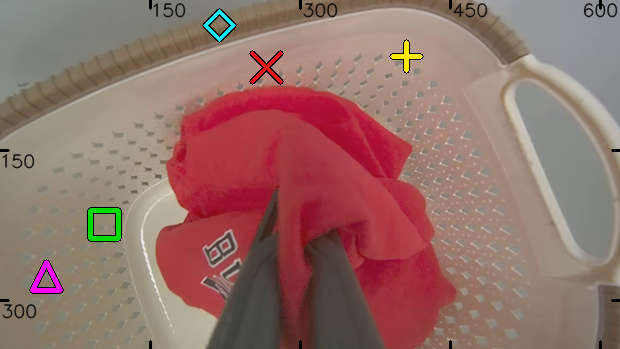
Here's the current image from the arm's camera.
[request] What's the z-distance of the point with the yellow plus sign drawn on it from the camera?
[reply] around 18.6cm
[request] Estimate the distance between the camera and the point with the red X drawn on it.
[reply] around 17.3cm
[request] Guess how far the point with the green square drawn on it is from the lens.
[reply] around 20.9cm
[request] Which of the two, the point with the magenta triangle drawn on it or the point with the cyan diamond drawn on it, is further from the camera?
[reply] the point with the magenta triangle drawn on it
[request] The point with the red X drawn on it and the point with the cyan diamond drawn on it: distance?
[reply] around 4.3cm
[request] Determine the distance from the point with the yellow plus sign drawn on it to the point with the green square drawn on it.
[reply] around 23.1cm
